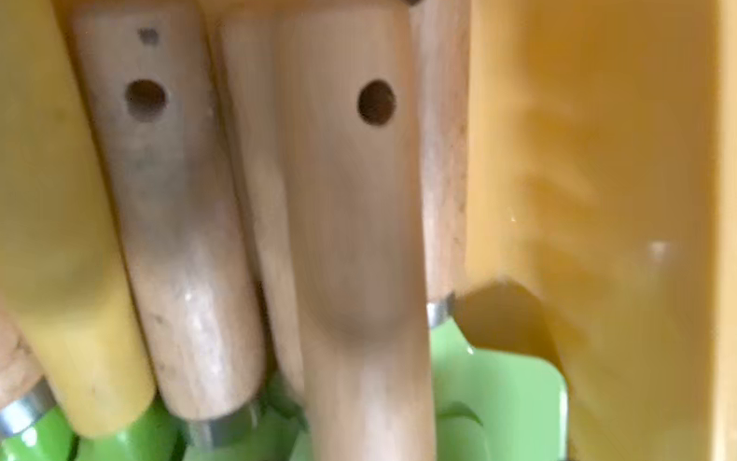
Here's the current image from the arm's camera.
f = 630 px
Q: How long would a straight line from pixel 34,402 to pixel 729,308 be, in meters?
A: About 0.125 m
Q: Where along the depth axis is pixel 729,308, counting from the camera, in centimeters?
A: About 8.9 cm
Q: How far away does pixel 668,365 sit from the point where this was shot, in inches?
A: About 4.1 in
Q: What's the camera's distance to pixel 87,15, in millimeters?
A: About 104 mm
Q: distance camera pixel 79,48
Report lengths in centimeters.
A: About 10.8 cm
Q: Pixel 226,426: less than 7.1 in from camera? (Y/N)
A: Y
